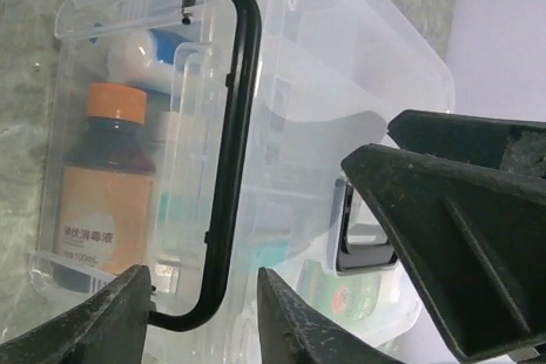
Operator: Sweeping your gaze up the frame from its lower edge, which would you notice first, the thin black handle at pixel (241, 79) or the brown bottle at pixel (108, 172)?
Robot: the brown bottle
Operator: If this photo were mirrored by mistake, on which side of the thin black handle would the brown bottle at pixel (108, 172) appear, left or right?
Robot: right
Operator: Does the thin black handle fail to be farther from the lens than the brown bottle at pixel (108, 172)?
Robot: yes
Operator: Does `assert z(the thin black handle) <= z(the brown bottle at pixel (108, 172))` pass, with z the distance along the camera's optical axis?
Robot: yes
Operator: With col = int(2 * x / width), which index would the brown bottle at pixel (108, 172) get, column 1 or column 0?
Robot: column 0
